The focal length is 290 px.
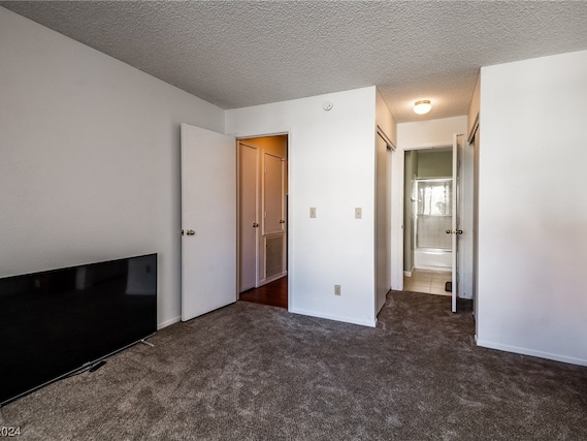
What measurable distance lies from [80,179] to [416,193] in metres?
6.07

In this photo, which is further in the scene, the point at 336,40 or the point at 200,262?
the point at 200,262

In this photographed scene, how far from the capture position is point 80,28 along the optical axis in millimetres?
2074

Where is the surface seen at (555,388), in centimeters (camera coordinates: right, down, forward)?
(177, 113, 195)

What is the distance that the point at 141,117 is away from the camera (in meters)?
2.75

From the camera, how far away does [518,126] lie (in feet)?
7.92

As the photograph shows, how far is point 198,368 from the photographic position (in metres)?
2.22

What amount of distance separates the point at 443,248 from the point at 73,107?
6601 mm

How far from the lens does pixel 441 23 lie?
76.3 inches

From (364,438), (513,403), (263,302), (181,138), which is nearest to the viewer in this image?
(364,438)

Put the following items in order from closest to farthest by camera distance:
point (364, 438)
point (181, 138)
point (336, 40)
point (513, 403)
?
point (364, 438), point (513, 403), point (336, 40), point (181, 138)

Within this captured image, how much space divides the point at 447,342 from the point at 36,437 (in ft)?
9.78

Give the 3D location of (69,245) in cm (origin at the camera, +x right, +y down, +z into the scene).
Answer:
(-169, 19, 222)

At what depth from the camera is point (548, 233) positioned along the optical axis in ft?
7.66

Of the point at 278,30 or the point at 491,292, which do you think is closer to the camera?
the point at 278,30

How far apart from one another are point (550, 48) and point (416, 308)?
9.21ft

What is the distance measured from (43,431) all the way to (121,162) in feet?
6.30

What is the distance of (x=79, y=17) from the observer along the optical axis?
1.95 m

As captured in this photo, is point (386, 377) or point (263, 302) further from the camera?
point (263, 302)

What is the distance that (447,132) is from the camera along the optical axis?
404 centimetres

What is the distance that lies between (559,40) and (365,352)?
2.79 m

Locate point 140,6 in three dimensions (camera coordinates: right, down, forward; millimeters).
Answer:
(-952, -1330, 1825)

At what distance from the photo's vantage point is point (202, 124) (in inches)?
136
